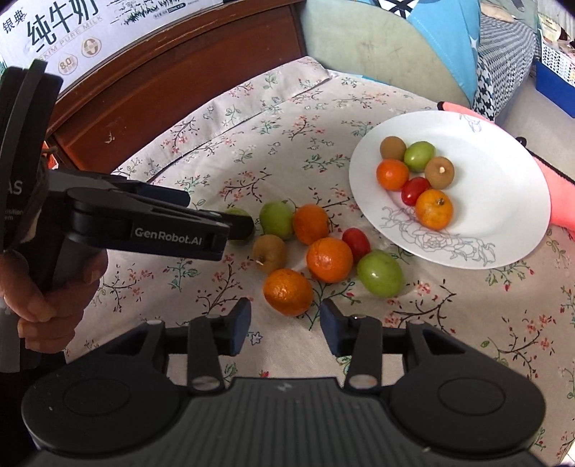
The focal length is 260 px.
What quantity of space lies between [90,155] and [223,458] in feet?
1.32

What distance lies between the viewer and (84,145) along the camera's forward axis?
277mm

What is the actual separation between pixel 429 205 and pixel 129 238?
19.6cm

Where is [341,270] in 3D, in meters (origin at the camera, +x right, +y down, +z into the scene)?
(0.039, 0.019, 0.176)

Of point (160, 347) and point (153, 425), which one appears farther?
point (160, 347)

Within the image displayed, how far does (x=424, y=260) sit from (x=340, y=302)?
0.07 meters

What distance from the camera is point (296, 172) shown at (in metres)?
0.27

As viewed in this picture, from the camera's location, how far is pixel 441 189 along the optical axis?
7.95 inches

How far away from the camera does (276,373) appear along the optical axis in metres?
0.17

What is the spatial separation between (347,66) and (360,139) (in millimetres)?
228

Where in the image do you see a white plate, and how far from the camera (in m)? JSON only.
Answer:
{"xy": [503, 179], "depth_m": 0.192}

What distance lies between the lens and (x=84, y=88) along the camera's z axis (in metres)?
0.22

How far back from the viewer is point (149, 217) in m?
0.11

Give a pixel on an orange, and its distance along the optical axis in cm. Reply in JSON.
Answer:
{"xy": [287, 292], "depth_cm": 16.7}

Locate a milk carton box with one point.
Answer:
(90,32)

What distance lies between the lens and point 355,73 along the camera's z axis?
0.40m

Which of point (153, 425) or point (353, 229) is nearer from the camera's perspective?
point (153, 425)

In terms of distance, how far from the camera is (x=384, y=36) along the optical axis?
0.30 m

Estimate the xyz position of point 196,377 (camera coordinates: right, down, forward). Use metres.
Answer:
(-0.022, 0.034, 0.058)

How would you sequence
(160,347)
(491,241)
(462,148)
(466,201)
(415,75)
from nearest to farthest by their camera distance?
(160,347), (491,241), (466,201), (462,148), (415,75)
